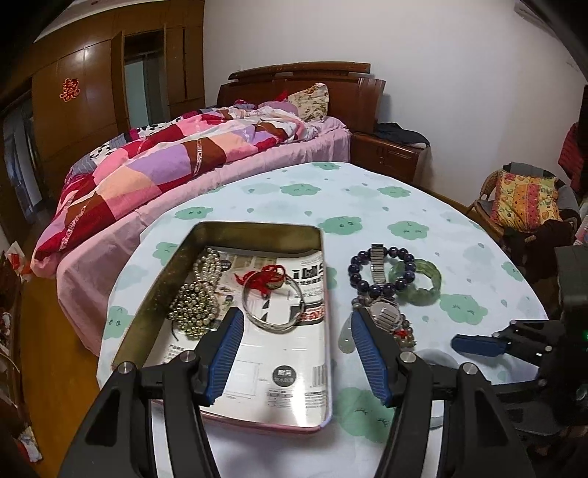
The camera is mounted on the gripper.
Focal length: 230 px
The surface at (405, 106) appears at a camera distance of 137.2 cm.
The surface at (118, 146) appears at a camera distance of 118.4 cm.
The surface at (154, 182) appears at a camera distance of 68.4 cm.
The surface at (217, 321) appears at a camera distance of 19.3 cm.
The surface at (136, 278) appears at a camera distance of 22.4 cm.
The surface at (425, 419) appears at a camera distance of 4.4 cm.
